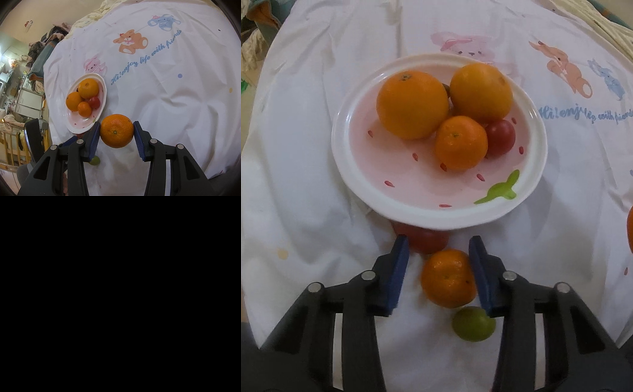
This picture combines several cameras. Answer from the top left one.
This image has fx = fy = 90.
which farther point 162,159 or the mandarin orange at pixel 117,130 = mandarin orange at pixel 117,130
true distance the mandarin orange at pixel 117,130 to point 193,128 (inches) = 5.6
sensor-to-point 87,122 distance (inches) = 10.1
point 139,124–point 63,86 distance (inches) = 15.7
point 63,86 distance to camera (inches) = 14.9
